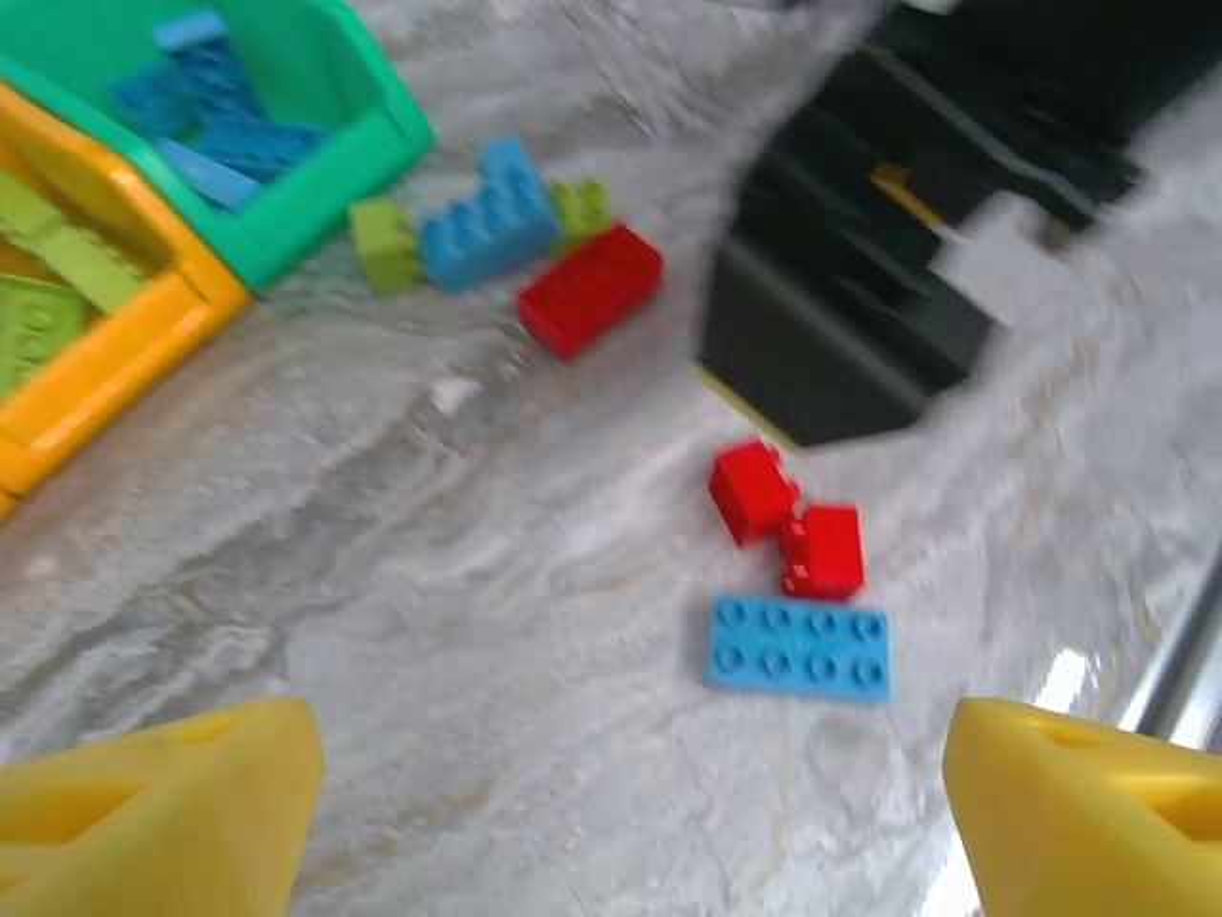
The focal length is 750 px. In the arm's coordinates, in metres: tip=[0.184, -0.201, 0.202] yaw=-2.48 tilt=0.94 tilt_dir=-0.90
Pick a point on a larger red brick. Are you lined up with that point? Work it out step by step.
Larger red brick: at (589, 287)
Going straight down, the gripper lands at: (641, 816)
Offset right in the picture ≈ -0.021 m
Offset up in the picture ≈ 0.213 m
Picture right, in the arm's axes = (cos(yaw), sin(yaw)) = (cos(-2.48), sin(-2.48)) = (-0.789, -0.614)
Picture up, in the arm's axes = (-sin(yaw), cos(yaw)) = (0.614, -0.789)
Move = offset right × picture right + offset up × picture up = -0.021 × (-0.789, -0.614) + 0.213 × (0.614, -0.789) = (0.147, -0.155) m
Goal = tip + move = (0.184, -0.201) + (0.147, -0.155) = (0.331, -0.356) m
Length of the move = √(0.147² + (-0.155)²) = 0.214 m
Lined up (within 0.02 m)? 0.214 ≥ 0.02, so no
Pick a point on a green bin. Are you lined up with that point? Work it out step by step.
Green bin: at (249, 113)
Going straight down, the gripper lands at: (641, 816)
Offset right in the picture ≈ -0.201 m
Offset up in the picture ≈ 0.328 m
Picture right, in the arm's axes = (cos(yaw), sin(yaw)) = (cos(-2.48), sin(-2.48)) = (-0.789, -0.614)
Picture up, in the arm's axes = (-sin(yaw), cos(yaw)) = (0.614, -0.789)
Move = offset right × picture right + offset up × picture up = -0.201 × (-0.789, -0.614) + 0.328 × (0.614, -0.789) = (0.360, -0.135) m
Goal = tip + move = (0.184, -0.201) + (0.360, -0.135) = (0.544, -0.336) m
Length of the move = √(0.360² + (-0.135)²) = 0.384 m
Lined up (within 0.02 m)? 0.384 ≥ 0.02, so no
